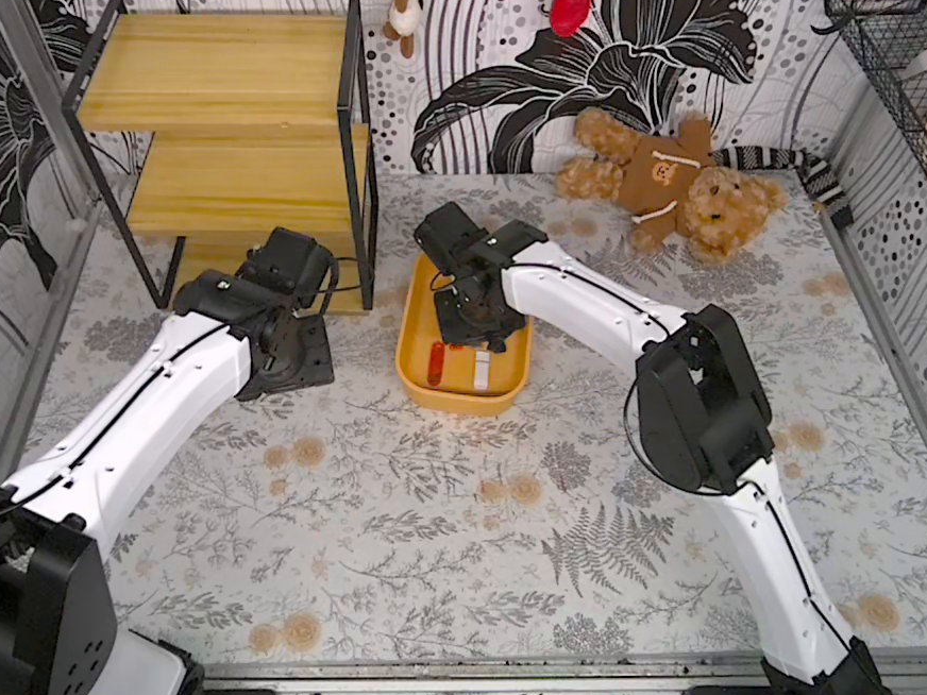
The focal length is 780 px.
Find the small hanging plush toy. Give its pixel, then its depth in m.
(402, 22), 0.960 m
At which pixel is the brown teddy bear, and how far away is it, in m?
(670, 184), 1.117 m
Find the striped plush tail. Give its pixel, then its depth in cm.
(821, 180), 122.7 cm
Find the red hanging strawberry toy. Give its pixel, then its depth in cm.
(569, 9), 96.1 cm
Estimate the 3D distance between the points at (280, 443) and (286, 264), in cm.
37.4
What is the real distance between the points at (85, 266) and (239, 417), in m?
0.36
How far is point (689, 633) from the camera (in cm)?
81.2
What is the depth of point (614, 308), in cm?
65.6
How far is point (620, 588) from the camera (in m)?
0.84
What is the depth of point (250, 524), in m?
0.89
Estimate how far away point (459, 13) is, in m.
1.06
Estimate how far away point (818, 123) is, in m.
1.20
